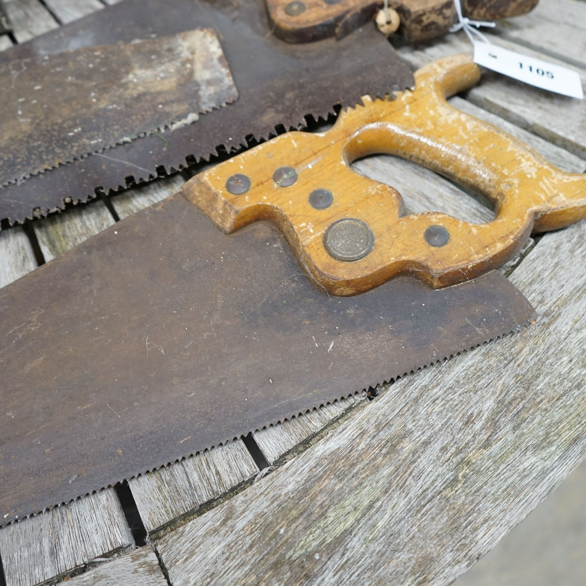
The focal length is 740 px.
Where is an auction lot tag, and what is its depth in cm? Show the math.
Pixel: (529, 69)
Edge pixels: (475, 51), (581, 88)
Size in pixels = √((581 − 475)² + (88 − 51)²) = 112 px
Actual size ≈ 6.0 cm
Distance = focal length × actual size ÷ size in pixels = 740 × 6.0 ÷ 112 = 39.6 cm
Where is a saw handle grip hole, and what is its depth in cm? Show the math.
Pixel: (422, 190)
Edge pixels: (355, 160), (494, 216)
Size in pixels = √((494 − 355)² + (216 − 160)²) = 150 px
Actual size ≈ 7.4 cm
Distance = focal length × actual size ÷ size in pixels = 740 × 7.4 ÷ 150 = 36.5 cm
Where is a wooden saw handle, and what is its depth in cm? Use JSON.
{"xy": [369, 210], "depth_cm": 32.6}
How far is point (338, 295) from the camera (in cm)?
31.8
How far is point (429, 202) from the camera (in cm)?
36.1
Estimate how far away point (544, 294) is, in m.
0.333
